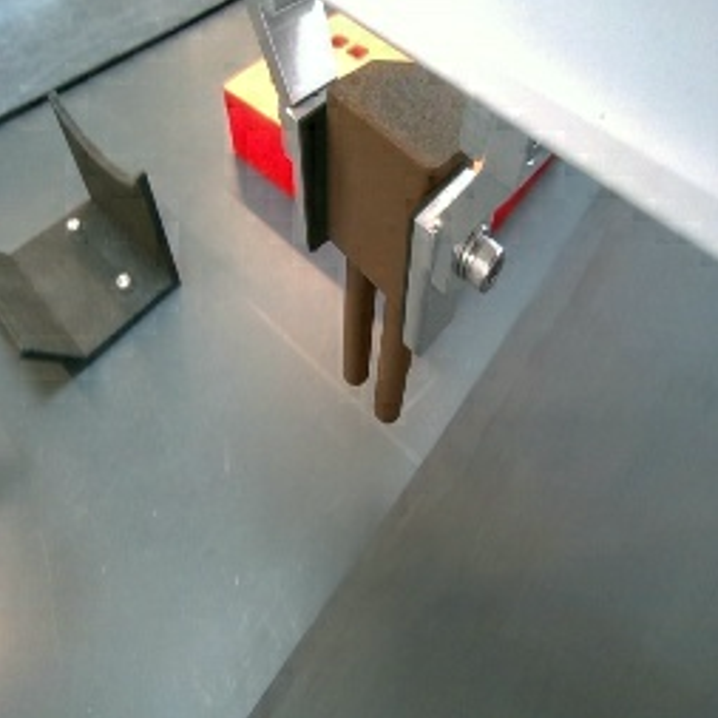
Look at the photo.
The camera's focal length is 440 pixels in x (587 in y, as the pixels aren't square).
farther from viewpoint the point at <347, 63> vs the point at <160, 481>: point at <347, 63>
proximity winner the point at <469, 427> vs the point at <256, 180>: point at <469, 427>
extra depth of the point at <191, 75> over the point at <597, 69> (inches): 16.8
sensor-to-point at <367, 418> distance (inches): 10.9
